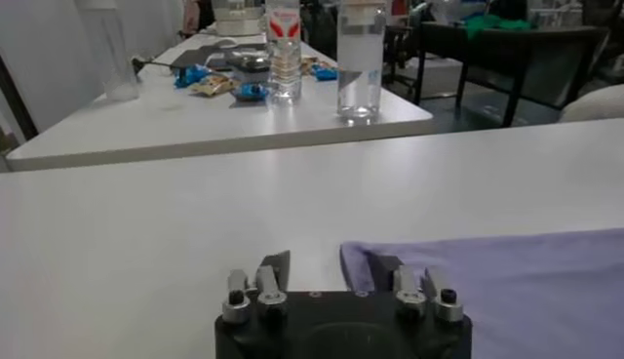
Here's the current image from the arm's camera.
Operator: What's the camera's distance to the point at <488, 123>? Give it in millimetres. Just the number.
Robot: 2785
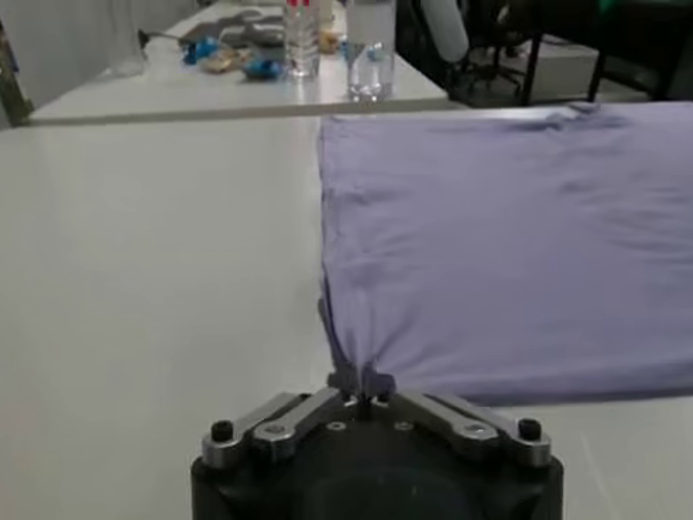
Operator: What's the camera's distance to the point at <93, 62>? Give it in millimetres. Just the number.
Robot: 2406
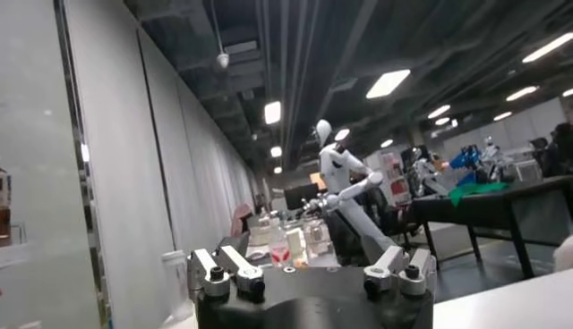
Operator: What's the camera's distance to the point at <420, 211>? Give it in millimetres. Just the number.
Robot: 2992
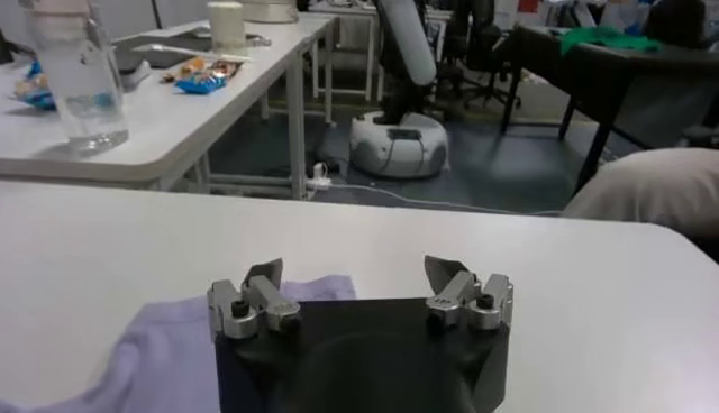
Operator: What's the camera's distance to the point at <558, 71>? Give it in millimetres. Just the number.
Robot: 2076
